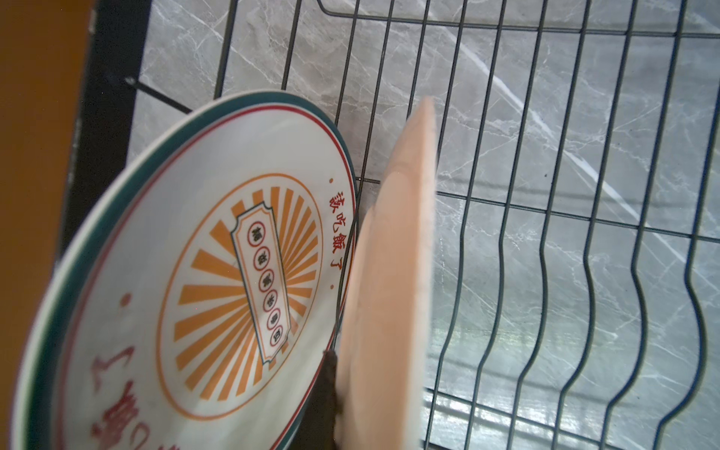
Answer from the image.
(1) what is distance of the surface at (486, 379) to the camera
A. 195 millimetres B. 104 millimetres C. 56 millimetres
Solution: A
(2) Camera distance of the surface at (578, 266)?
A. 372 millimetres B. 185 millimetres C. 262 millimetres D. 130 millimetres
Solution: B
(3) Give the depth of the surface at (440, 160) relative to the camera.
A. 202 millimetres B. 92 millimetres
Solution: A
